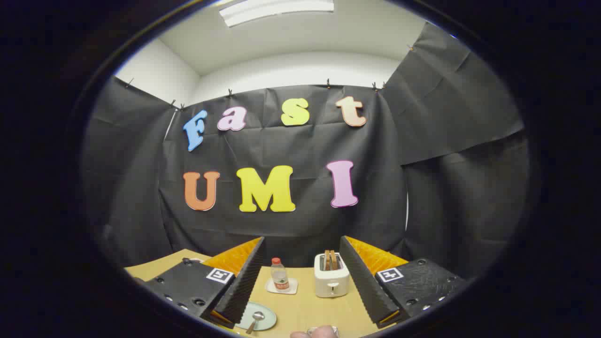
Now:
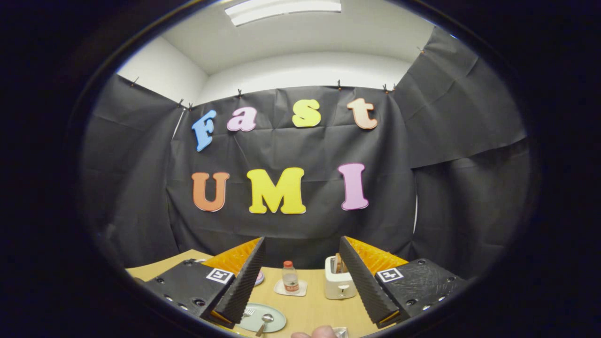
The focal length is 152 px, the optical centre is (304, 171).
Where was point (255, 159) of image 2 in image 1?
[245, 158]
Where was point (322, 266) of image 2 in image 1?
[311, 264]
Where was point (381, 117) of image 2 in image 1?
[370, 114]
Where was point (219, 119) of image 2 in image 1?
[210, 119]
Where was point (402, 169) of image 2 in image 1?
[391, 165]
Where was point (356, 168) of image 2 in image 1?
[345, 165]
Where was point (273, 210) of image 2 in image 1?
[263, 208]
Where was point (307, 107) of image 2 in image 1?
[296, 106]
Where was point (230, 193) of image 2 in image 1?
[220, 192]
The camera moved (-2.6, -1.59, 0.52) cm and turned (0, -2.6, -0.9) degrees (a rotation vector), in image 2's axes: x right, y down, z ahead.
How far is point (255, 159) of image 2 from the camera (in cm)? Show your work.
In image 1: (245, 158)
Lens distortion: small
Corrected for the turn = (245, 158) rotated by (0, 2.6, 0.9) degrees = (253, 157)
Shift in x = 253 - 255 = -2 px, too small to triangulate
Estimated depth: about 91.2 cm
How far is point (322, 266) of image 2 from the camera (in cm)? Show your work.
In image 1: (311, 264)
Lens distortion: too large to triangulate
Estimated depth: about 74.1 cm
